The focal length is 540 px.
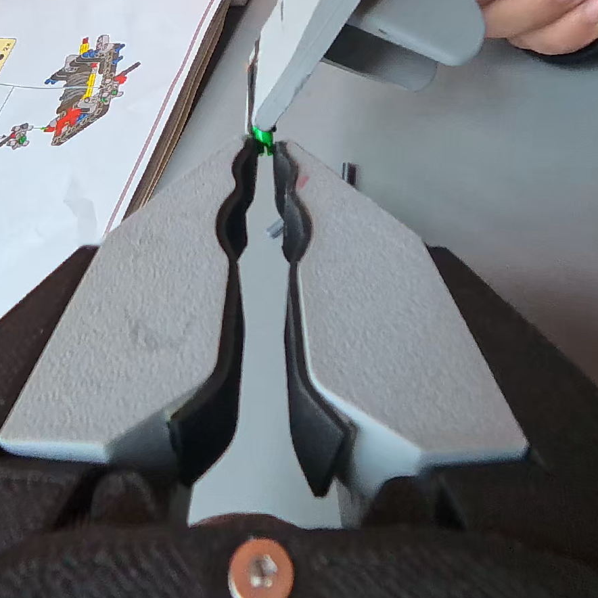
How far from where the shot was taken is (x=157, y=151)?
23.6 centimetres

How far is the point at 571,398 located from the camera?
7.6 centimetres

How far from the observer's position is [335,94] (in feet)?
0.766

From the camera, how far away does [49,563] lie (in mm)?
55

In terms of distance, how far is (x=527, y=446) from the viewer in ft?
0.233

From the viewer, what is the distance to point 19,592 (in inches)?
2.09

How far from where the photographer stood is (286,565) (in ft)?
0.187

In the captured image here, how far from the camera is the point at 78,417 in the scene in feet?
0.230
